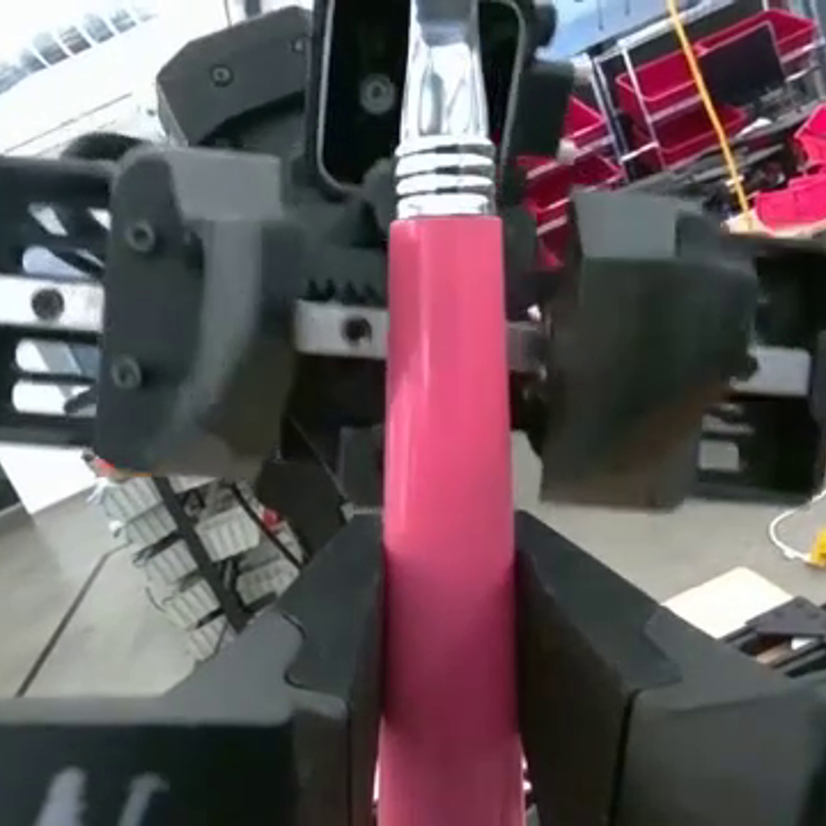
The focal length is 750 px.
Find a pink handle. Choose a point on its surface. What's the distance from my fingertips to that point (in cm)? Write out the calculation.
Where the fingertips would meet: at (428, 544), depth ~ 10.9 cm
Pink handle: at (448, 744), depth ~ 8.5 cm
Ahead = object depth - fingertip depth = 8.5 - 10.9 = -2.4 cm
Right of the fingertips ~ 0.0 cm
Down from the fingertips ~ 1.9 cm
Distance = sqrt(ahead**2 + right**2 + down**2) = sqrt((-2.4)**2 + 0.0**2 + 1.9**2) = 3.1 cm
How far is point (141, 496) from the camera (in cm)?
269.8
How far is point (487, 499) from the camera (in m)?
0.089
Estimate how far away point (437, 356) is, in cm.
9.1
